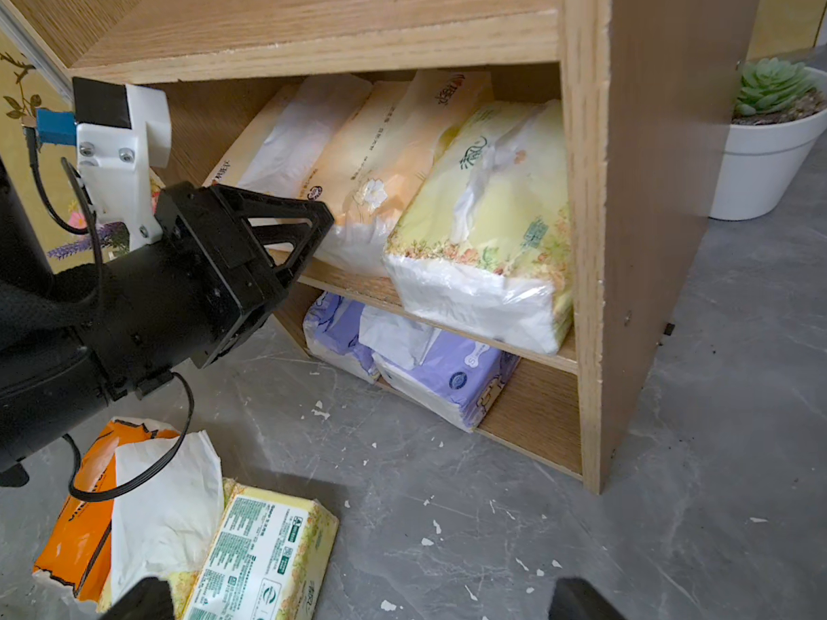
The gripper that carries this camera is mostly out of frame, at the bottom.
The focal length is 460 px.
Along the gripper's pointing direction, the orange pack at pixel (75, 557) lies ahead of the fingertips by 21 cm.
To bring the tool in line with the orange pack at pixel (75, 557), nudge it left.
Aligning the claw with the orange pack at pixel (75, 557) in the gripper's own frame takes 25 cm to the left and 25 cm down.
